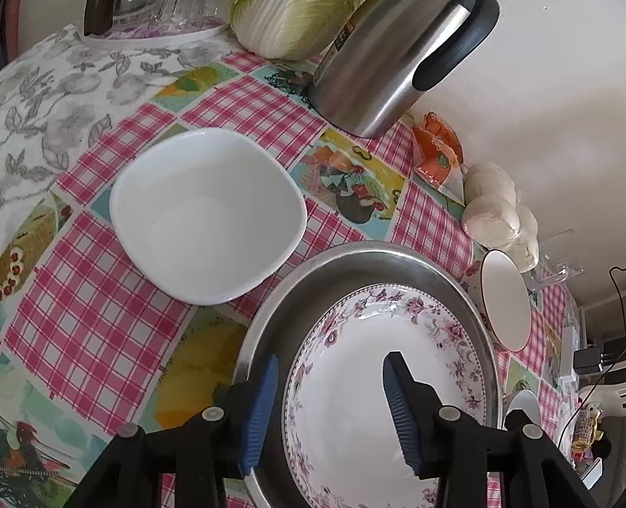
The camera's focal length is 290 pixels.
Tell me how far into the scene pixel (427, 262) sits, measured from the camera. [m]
About 0.22 meters
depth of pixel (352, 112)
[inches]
About 12 inches
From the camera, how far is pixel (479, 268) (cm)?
About 25 centimeters
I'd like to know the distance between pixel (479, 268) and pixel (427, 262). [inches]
About 3 inches
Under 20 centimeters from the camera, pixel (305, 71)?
No
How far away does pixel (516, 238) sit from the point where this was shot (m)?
About 0.33 meters
